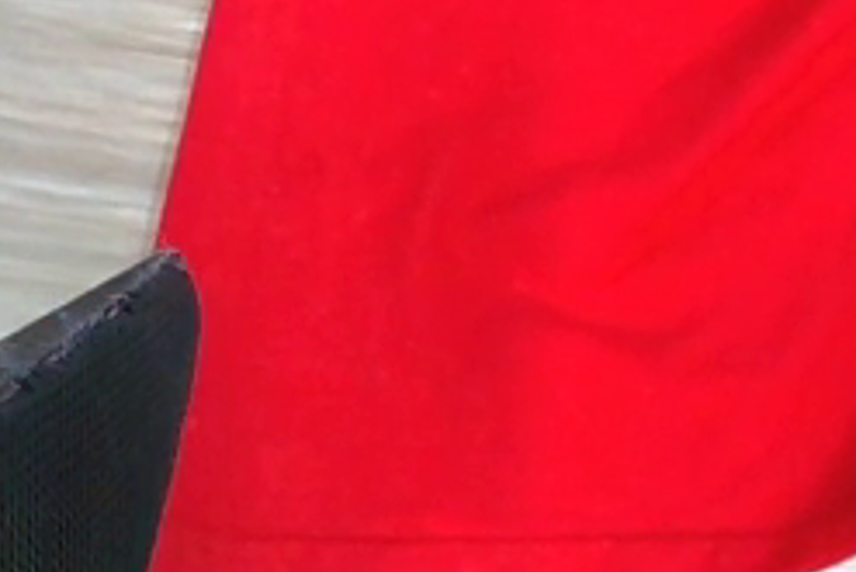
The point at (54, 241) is zero millimetres above the table.
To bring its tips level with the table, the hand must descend two hundred twenty millimetres.
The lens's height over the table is three hundred sixty-seven millimetres.
